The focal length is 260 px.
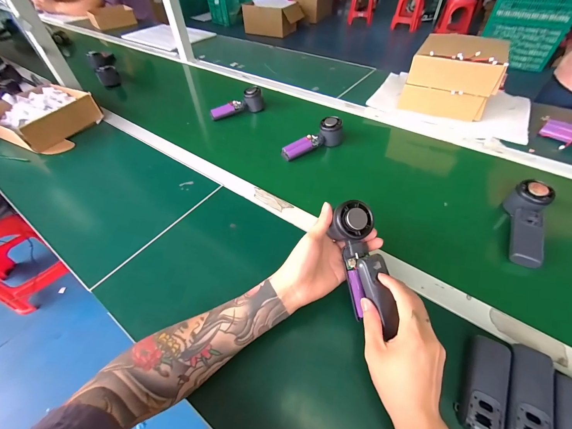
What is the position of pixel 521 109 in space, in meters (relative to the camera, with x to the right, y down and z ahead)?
(0.632, -0.281, 0.701)

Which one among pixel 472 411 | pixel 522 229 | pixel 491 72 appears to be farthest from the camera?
pixel 491 72

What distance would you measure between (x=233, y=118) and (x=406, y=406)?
76.2 cm

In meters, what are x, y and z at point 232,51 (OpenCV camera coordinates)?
(-0.225, -0.689, 1.106)

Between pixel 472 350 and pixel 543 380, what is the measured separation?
0.229 ft

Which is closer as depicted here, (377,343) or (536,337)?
(377,343)

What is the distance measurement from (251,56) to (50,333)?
1423mm

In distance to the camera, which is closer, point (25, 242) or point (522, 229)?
point (522, 229)

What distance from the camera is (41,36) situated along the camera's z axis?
27.55 inches

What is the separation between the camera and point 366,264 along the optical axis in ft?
1.116

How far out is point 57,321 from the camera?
1.128 m

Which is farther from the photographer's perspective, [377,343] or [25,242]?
[25,242]

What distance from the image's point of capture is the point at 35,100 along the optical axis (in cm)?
73.2

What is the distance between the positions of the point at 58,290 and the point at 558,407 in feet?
5.246

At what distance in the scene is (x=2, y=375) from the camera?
1.003m

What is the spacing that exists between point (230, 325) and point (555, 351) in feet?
1.363

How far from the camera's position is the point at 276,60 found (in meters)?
1.044

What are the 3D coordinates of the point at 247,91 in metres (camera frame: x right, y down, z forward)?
(-0.110, -0.356, 0.756)

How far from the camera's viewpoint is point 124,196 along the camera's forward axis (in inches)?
33.14

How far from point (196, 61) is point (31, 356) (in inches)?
53.27

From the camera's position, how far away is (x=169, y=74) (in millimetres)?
2011

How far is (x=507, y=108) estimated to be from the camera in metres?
0.705

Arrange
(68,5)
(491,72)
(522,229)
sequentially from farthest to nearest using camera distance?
(68,5)
(491,72)
(522,229)
